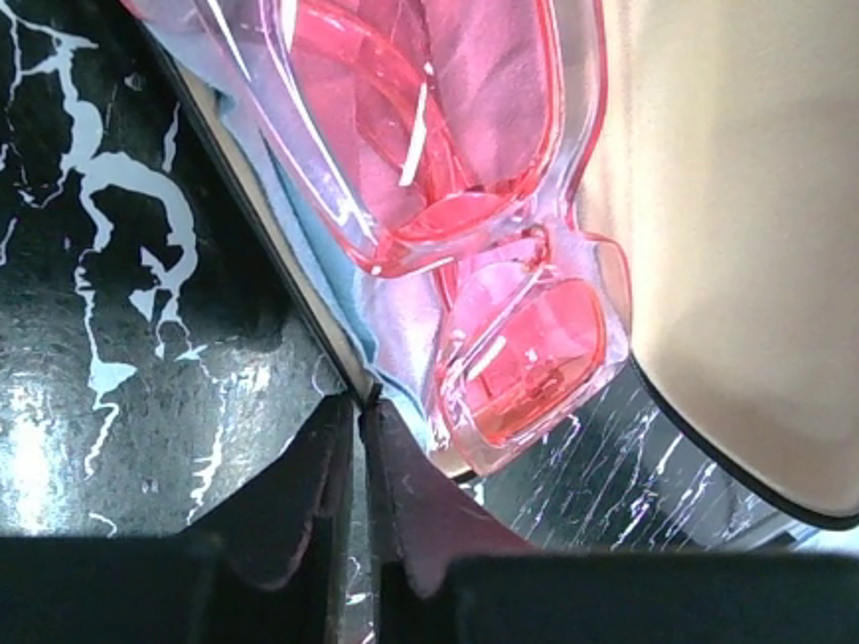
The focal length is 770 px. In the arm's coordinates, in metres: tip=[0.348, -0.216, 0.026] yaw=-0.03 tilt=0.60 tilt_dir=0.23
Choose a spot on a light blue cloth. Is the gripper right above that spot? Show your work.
Light blue cloth: at (395, 350)
Going straight down, the gripper lands at: (333, 384)
Error right in the picture ≈ 0.003 m
Error up in the picture ≈ 0.019 m
Picture right, in the arm's axes = (cos(yaw), sin(yaw)) = (cos(-0.03), sin(-0.03)) = (1.000, -0.030)
Picture up, in the arm's axes = (-sin(yaw), cos(yaw)) = (0.030, 1.000)
Move = error right × picture right + error up × picture up = 0.003 × (1.000, -0.030) + 0.019 × (0.030, 1.000) = (0.004, 0.019) m
Target = tip + move = (0.348, -0.216) + (0.004, 0.019) = (0.352, -0.197) m
Distance to move = √(0.004² + 0.019²) = 0.019 m
Lined up (within 0.02 m)? 0.019 < 0.02, so yes
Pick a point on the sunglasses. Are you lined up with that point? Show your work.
Sunglasses: at (415, 166)
Going straight down, the gripper lands at: (333, 384)
Error right in the picture ≈ 0.007 m
Error up in the picture ≈ 0.053 m
Picture right, in the arm's axes = (cos(yaw), sin(yaw)) = (cos(-0.03), sin(-0.03)) = (1.000, -0.030)
Picture up, in the arm's axes = (-sin(yaw), cos(yaw)) = (0.030, 1.000)
Move = error right × picture right + error up × picture up = 0.007 × (1.000, -0.030) + 0.053 × (0.030, 1.000) = (0.009, 0.053) m
Target = tip + move = (0.348, -0.216) + (0.009, 0.053) = (0.357, -0.163) m
Distance to move = √(0.009² + 0.053²) = 0.054 m
Lined up (within 0.02 m)? 0.054 ≥ 0.02, so no
